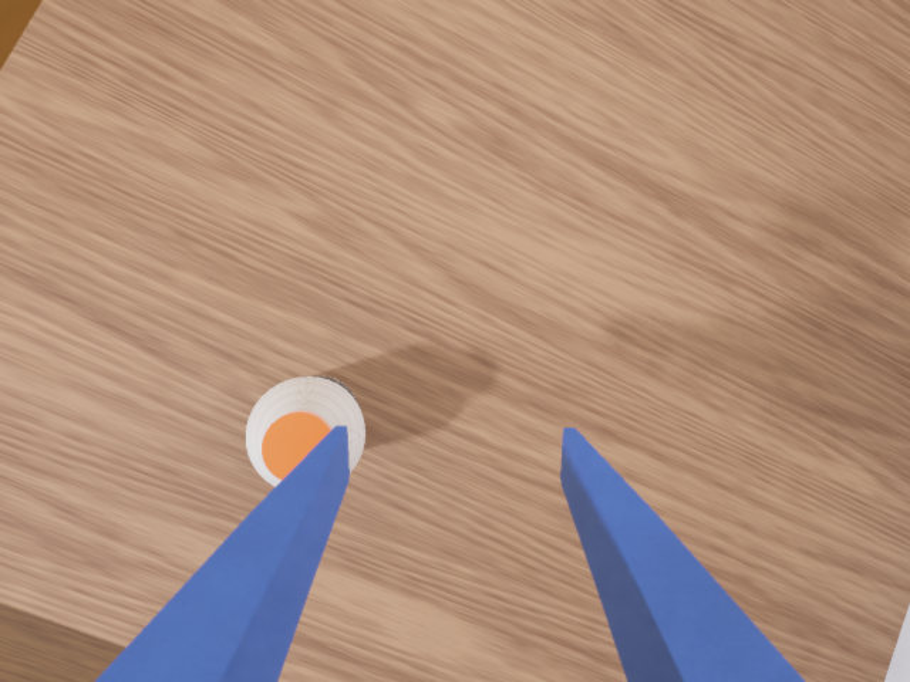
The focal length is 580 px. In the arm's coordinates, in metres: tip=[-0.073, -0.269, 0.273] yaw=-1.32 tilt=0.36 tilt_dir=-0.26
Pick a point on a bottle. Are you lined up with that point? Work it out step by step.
Bottle: pixel (300, 425)
Where the gripper would land: (387, 402)
Error right in the image ≈ -0.048 m
Error up in the image ≈ -0.001 m
Image right, in the arm's axes = (cos(yaw), sin(yaw)) = (cos(-1.32), sin(-1.32)) = (0.248, -0.969)
Image up, in the arm's axes = (-sin(yaw), cos(yaw)) = (0.969, 0.248)
Move = error right × image right + error up × image up = -0.048 × (0.248, -0.969) + (-0.001) × (0.969, 0.248) = (-0.013, 0.046) m
Goal = tip + move = (-0.073, -0.269) + (-0.013, 0.046) = (-0.086, -0.223) m
Distance to move = √((-0.013)² + 0.046²) = 0.048 m
Lined up (within 0.02 m)? 0.048 ≥ 0.02, so no
